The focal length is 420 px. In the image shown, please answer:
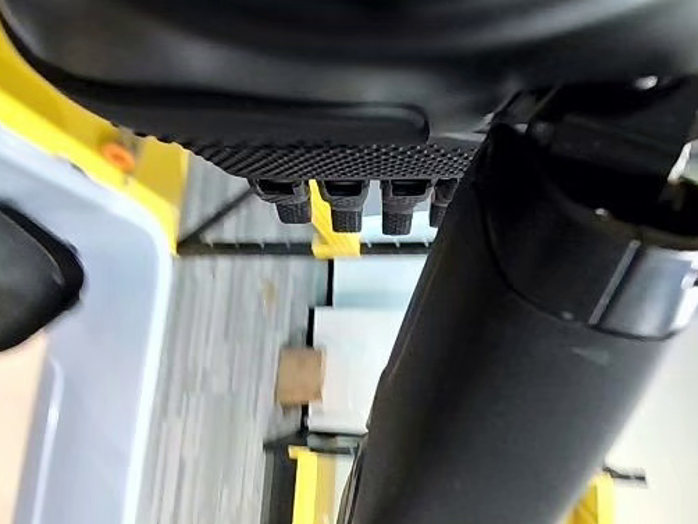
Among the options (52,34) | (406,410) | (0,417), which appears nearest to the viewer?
(52,34)

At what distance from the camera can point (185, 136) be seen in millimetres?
70

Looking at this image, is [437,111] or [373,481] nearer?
[437,111]

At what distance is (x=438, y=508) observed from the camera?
7.7 centimetres

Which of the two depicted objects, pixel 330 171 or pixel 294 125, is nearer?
pixel 294 125

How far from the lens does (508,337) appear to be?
6.0cm

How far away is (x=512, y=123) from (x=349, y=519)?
9.1 centimetres

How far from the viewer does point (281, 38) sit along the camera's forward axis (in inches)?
2.01

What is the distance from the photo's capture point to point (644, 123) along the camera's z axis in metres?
0.048

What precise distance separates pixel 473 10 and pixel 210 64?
33 millimetres

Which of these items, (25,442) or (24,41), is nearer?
(24,41)

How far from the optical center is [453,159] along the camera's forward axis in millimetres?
83

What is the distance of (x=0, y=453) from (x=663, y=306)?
44.8 cm

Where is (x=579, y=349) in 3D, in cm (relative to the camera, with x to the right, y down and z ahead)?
(3.2, 1.2, 5.6)

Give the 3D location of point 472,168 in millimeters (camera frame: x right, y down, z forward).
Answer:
(18, -14, 61)

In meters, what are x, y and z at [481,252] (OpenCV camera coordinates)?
(0.019, -0.001, 0.059)

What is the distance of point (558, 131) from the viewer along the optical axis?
0.166 ft

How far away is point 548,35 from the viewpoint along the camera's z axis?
44 millimetres

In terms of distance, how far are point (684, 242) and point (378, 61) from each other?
42 mm

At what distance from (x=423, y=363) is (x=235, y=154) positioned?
0.182 feet

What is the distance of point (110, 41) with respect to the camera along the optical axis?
0.054m

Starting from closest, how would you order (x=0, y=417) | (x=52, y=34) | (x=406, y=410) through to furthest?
1. (x=52, y=34)
2. (x=406, y=410)
3. (x=0, y=417)

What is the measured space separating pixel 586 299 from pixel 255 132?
0.052 metres
